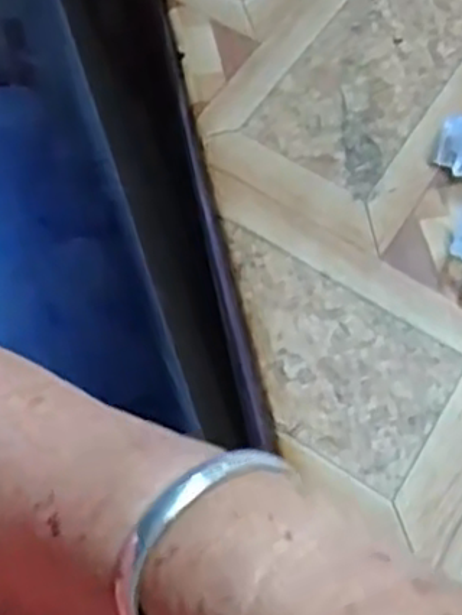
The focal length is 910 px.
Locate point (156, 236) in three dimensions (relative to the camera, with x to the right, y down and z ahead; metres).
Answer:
(-0.111, -0.109, 1.422)

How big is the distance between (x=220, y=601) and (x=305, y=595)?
0.70 inches

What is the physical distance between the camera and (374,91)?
406mm

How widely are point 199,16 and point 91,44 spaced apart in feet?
2.463

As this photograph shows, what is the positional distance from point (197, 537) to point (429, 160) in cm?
23.8

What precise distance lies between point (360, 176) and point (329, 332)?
0.078 metres

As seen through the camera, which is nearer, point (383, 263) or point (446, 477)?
point (446, 477)

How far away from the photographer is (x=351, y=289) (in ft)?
1.149

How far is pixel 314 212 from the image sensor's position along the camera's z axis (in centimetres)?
37.2

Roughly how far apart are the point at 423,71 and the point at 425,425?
178 mm

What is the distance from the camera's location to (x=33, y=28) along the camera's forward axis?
944 millimetres

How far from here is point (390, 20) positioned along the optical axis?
1.414 ft

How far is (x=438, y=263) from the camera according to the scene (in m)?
0.354

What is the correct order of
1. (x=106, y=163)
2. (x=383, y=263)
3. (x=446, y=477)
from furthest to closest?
(x=106, y=163), (x=383, y=263), (x=446, y=477)

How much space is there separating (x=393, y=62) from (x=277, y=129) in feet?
0.221

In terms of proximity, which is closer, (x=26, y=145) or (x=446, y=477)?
(x=446, y=477)

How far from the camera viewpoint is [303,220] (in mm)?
370

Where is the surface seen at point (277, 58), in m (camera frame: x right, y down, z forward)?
(0.022, -0.113, 0.419)

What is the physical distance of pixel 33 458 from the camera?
230 mm

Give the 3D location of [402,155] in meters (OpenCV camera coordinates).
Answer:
(0.074, -0.065, 0.386)

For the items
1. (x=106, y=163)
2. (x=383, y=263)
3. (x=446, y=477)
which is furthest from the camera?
(x=106, y=163)

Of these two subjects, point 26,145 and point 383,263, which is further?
point 26,145

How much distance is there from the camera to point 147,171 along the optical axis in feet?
4.404
